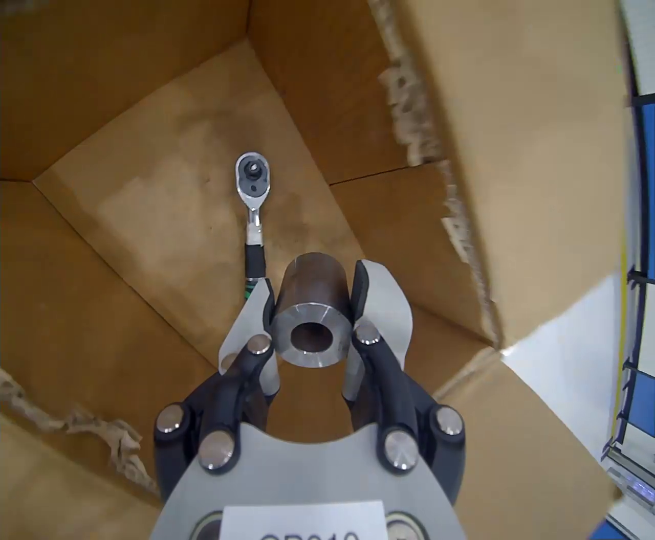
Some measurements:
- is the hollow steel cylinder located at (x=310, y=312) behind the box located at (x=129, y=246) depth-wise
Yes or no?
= no
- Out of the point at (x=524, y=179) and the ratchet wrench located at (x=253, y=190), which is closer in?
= point at (x=524, y=179)
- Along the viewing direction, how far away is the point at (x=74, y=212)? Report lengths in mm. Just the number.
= 196
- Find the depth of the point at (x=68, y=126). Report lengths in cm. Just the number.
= 15.7
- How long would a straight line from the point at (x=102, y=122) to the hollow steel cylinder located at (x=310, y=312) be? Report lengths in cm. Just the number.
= 23.0
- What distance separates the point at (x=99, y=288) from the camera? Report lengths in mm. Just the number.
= 189
